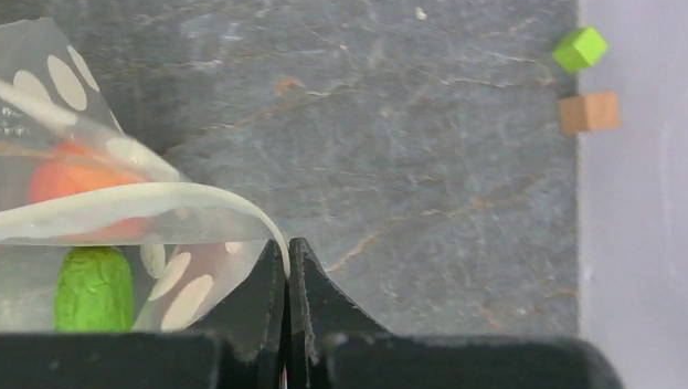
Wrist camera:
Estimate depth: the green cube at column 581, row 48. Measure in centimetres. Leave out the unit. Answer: 40.4
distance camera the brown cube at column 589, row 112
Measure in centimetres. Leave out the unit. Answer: 40.1
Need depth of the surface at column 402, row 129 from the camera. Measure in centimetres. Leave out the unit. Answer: 38.0
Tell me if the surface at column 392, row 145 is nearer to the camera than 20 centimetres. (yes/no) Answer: no
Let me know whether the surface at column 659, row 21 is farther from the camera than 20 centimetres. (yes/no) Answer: yes
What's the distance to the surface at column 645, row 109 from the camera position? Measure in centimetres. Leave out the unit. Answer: 41.6
